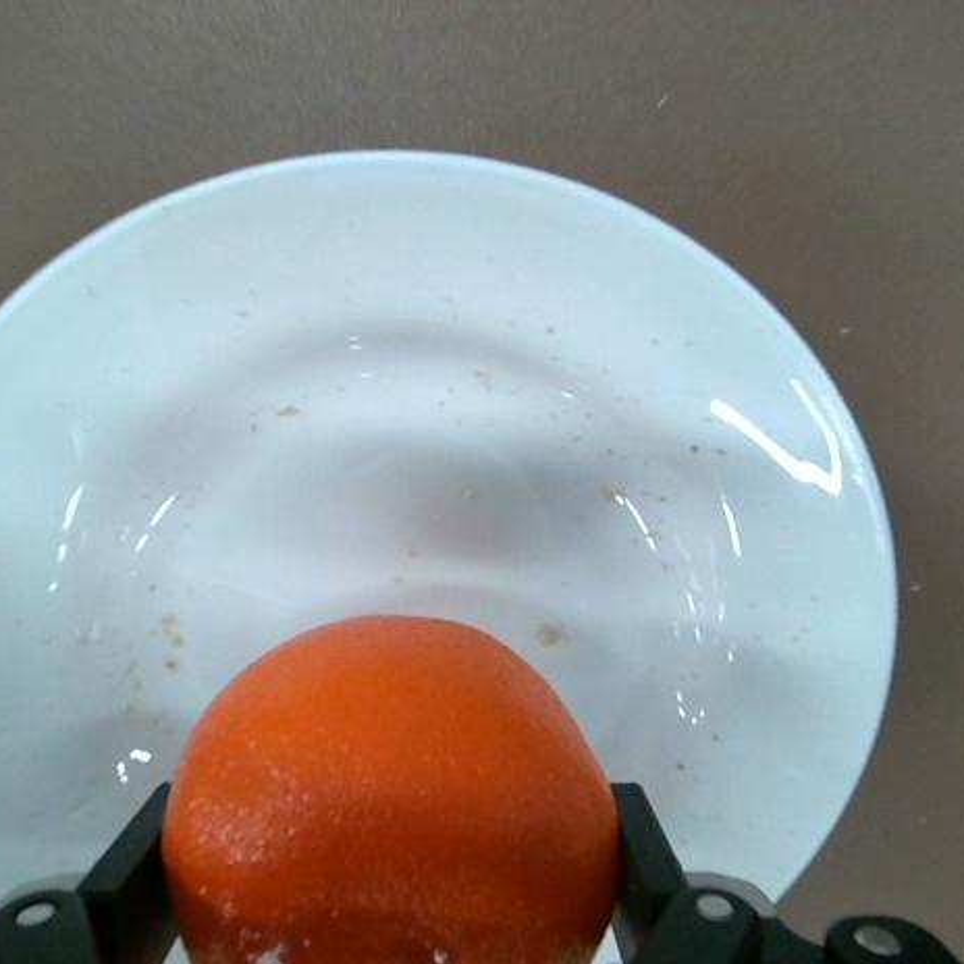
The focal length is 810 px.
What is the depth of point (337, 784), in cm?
11.3
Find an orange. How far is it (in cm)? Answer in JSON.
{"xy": [391, 815], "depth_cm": 11.1}
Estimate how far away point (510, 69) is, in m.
0.173
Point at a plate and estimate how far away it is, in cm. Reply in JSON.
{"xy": [335, 385], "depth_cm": 18.2}
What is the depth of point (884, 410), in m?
0.201
